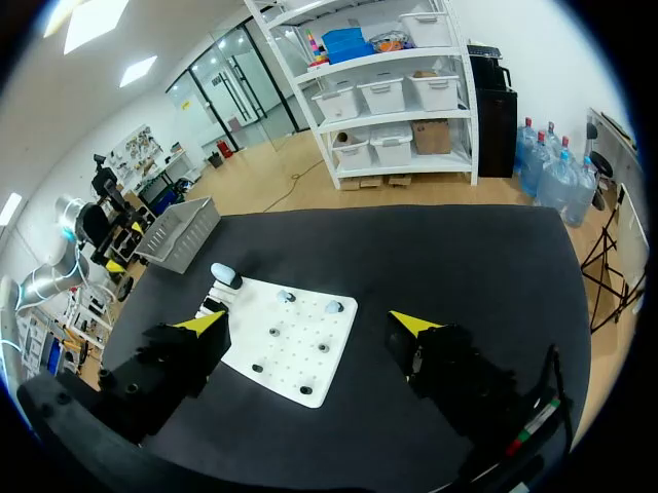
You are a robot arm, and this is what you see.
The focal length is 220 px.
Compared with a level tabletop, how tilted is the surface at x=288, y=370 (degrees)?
1°
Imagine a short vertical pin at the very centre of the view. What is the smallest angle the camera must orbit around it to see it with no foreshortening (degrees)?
45°
